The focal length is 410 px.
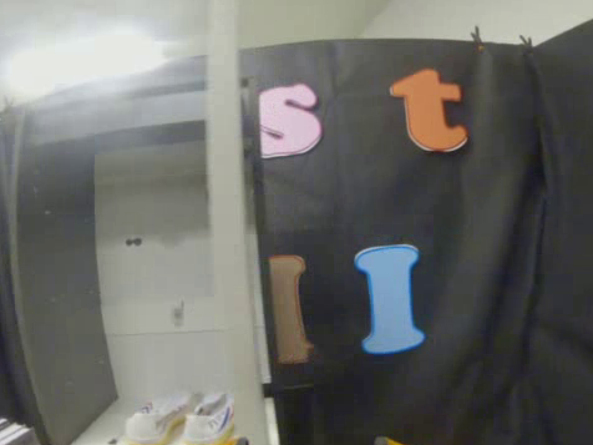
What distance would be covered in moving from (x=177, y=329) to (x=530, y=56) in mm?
1136

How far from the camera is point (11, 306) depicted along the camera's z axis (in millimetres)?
953

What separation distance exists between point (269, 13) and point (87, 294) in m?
1.59

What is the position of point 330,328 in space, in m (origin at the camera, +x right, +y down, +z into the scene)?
(0.080, 0.285, 0.931)

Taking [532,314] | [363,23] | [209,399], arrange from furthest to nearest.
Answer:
1. [363,23]
2. [532,314]
3. [209,399]

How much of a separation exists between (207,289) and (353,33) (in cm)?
169.7

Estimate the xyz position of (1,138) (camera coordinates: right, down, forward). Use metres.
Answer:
(-0.999, -0.371, 1.100)

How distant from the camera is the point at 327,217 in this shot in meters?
0.95

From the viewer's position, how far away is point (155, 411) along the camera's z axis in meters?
0.56

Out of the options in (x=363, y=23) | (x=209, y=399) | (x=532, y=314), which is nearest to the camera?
(x=209, y=399)

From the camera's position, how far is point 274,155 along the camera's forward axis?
38.84 inches

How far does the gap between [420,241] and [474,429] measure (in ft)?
1.91

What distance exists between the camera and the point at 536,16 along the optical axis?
80.5 cm

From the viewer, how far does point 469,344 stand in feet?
2.78

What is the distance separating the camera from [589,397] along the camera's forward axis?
2.034ft

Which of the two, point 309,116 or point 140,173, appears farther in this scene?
point 309,116

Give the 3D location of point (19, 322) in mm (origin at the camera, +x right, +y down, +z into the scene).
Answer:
(-423, 151, 497)

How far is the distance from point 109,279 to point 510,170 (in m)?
0.92

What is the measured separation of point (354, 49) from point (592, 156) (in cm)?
65.4

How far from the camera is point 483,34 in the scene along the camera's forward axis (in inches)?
39.70

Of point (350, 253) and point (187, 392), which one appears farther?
point (350, 253)

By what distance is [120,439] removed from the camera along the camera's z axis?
1.757ft

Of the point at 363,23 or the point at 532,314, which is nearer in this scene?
the point at 532,314
